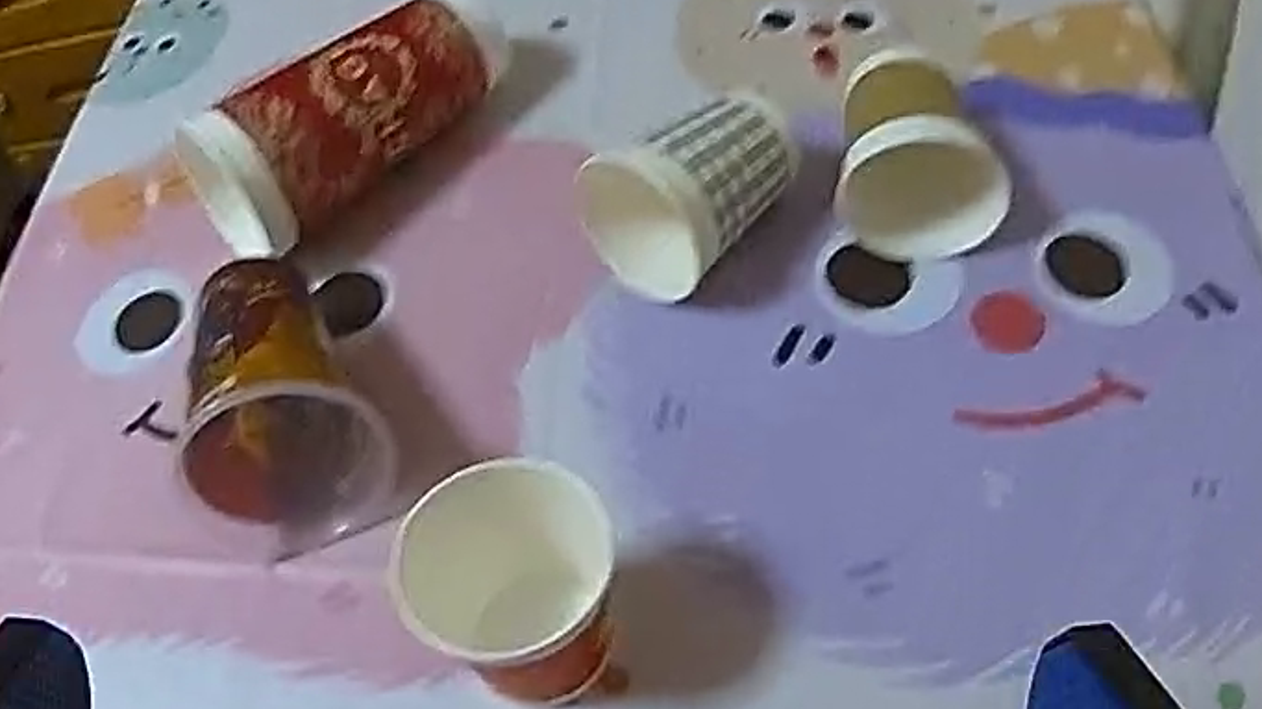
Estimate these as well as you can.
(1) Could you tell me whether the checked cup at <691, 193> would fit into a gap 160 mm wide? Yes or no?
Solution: yes
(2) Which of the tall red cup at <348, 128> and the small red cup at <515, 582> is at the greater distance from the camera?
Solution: tall red cup
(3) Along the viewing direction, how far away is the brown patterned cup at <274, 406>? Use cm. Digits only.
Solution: 47
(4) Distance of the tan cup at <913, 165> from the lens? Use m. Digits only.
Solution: 0.50
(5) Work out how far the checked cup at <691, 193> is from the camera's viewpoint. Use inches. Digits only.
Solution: 19
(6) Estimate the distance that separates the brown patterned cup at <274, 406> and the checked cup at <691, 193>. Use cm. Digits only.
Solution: 20
